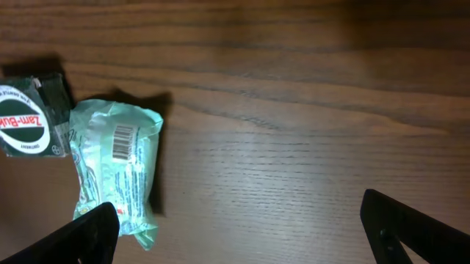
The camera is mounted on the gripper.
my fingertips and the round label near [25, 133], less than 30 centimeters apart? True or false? true
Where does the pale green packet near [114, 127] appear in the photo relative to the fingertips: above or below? above
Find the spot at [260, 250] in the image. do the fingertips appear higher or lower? higher
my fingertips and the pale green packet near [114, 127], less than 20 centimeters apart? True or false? true
